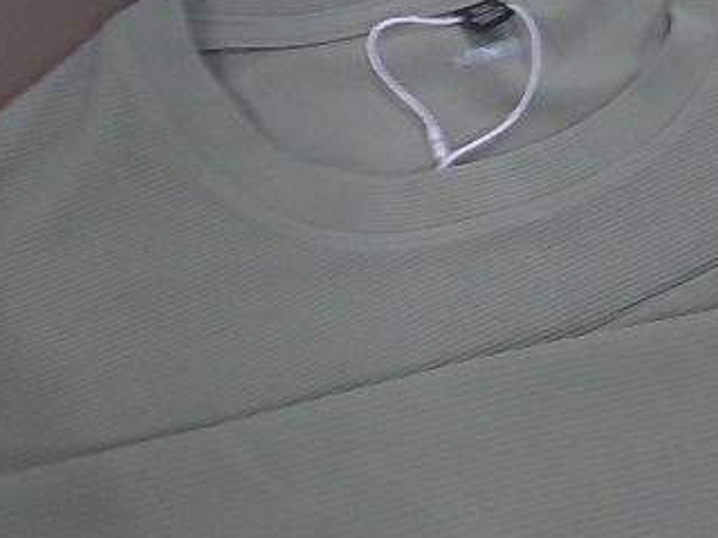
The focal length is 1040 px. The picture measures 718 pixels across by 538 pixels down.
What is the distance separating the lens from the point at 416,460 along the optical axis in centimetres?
30.6

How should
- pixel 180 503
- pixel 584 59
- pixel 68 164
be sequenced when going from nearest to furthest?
1. pixel 180 503
2. pixel 68 164
3. pixel 584 59

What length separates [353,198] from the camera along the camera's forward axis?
32.4 cm

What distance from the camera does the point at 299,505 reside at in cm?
30.0

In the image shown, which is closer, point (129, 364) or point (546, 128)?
point (129, 364)

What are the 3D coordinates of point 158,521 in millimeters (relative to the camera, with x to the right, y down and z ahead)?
(-57, 72, 295)

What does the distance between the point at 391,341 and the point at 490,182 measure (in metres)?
0.060

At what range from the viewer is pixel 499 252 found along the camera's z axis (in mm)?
323

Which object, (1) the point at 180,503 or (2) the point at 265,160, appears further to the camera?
(2) the point at 265,160

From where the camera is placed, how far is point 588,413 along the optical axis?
1.029 ft

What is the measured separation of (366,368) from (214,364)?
4.5 cm

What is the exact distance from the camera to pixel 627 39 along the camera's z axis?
344 mm

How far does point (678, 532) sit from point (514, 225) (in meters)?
0.104

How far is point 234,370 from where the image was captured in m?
0.309

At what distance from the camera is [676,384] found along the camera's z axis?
0.317m

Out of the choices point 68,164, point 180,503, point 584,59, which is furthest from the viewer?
point 584,59

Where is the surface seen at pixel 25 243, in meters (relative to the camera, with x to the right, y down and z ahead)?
(-0.099, -0.008, 0.312)

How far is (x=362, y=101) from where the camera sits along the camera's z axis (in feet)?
1.087

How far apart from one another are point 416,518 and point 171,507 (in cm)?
7.1

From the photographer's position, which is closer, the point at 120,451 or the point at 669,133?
the point at 120,451

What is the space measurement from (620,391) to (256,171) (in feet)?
0.425

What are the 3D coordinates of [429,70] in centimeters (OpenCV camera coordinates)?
(2.2, -6.3, 33.5)

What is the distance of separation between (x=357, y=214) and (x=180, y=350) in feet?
0.224
